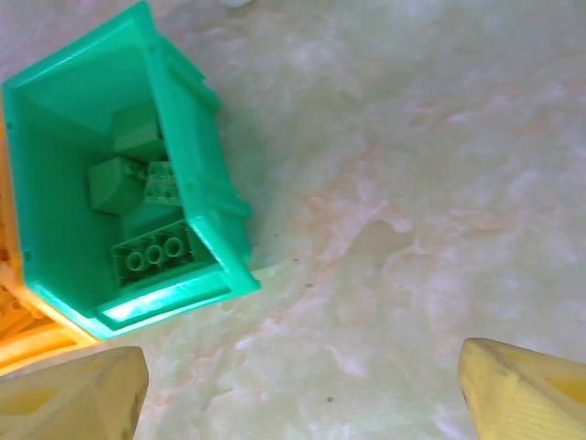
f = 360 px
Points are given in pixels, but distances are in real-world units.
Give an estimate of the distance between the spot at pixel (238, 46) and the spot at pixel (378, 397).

27 cm

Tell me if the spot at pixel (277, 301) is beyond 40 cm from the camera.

No

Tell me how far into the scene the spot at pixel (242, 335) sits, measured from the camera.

25 cm

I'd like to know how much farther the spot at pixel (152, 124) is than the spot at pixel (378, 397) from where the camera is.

4 cm

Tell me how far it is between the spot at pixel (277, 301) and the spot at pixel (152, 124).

15 cm

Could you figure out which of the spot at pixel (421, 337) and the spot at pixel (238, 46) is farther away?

The spot at pixel (238, 46)

